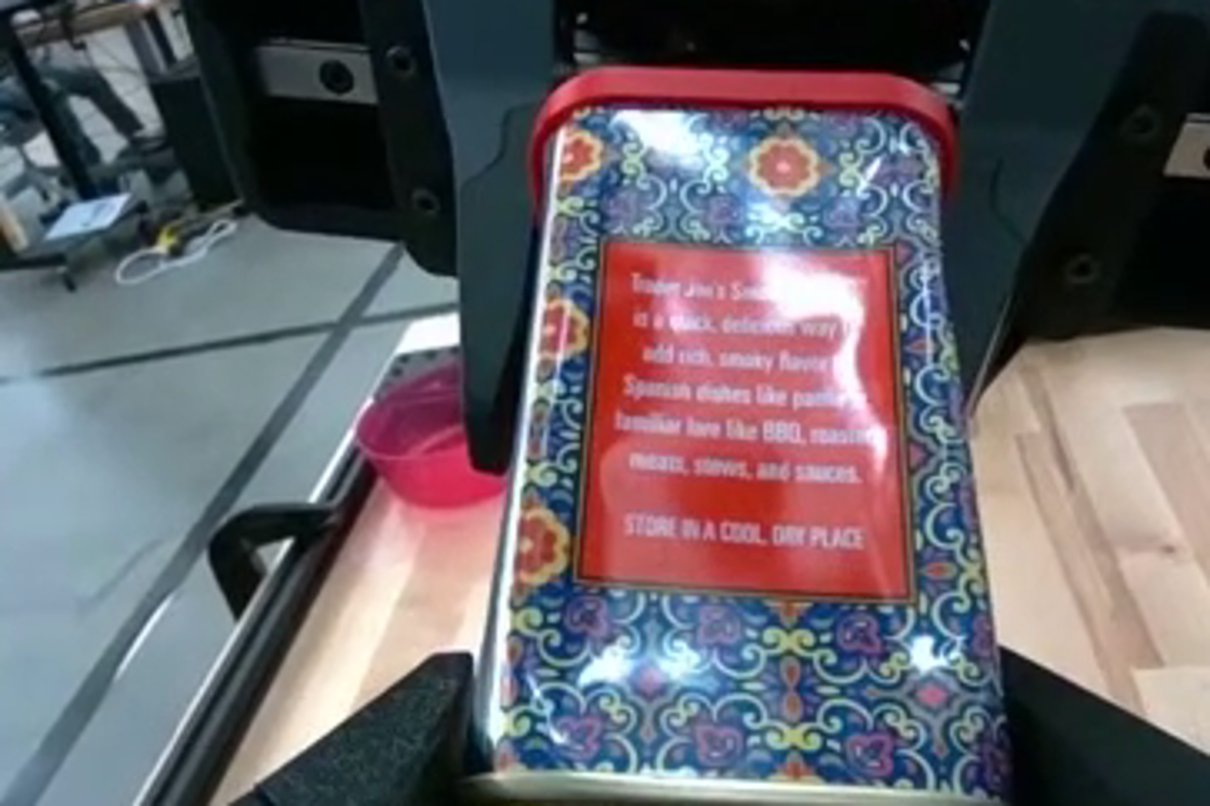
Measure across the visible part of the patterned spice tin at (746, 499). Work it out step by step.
Physical span ≈ 4.0 cm
Edges: (514, 494), (974, 504)
Span in pixels = √((974 − 514)² + (504 − 494)²) = 460 px
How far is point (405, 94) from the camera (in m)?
0.166
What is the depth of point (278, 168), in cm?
19.6
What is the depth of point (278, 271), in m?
3.677
